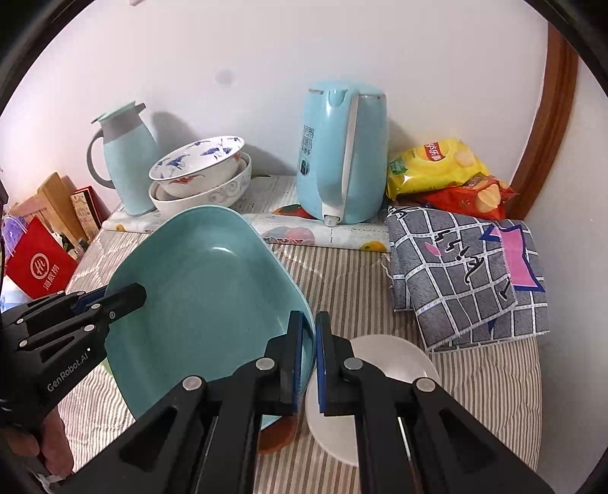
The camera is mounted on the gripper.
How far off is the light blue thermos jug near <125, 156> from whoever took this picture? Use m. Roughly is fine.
Roughly 0.32 m.
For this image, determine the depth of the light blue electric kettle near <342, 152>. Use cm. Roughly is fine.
I'd say 22 cm.
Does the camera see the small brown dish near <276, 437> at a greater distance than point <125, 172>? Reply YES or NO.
NO
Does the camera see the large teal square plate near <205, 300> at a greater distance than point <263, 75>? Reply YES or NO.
NO
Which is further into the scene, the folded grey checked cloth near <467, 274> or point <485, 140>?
It would be point <485, 140>.
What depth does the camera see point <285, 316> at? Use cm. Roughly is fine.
It's 13 cm away.
